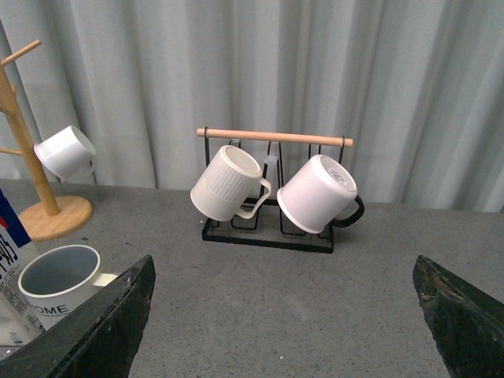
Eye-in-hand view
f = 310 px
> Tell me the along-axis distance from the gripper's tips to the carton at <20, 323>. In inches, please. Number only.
6.0
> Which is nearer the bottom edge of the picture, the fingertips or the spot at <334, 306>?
the spot at <334, 306>
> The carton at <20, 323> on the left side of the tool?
yes
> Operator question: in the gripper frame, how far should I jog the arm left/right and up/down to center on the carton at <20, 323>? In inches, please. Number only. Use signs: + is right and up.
-10.7, -9.2
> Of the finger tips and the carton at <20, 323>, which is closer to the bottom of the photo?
the carton at <20, 323>
